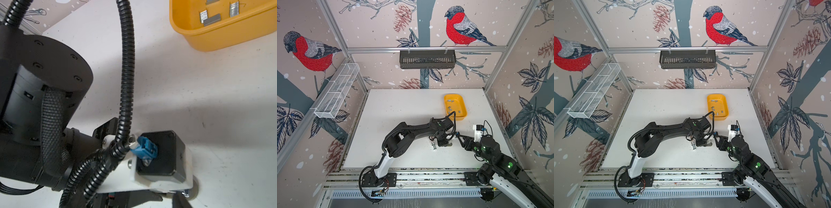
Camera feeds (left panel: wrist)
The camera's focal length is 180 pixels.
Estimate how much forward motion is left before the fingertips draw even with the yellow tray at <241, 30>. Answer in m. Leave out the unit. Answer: 0.184
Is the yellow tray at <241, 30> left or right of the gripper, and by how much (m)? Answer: 0.152 right
